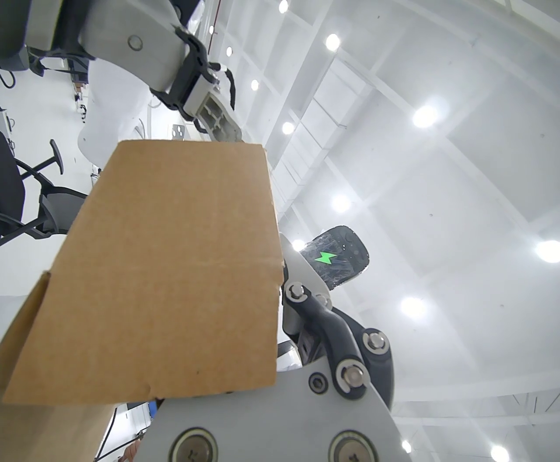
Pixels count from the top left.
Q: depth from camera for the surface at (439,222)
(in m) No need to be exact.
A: 4.28 m or so.
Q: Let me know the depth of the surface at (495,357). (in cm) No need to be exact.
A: 374 cm or so.
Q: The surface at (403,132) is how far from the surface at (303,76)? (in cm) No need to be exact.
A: Around 302 cm.
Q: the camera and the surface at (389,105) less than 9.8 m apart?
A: Yes.
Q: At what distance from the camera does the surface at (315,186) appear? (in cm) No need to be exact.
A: Close to 643 cm.
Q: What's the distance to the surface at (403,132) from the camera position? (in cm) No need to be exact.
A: The surface at (403,132) sits about 445 cm away.
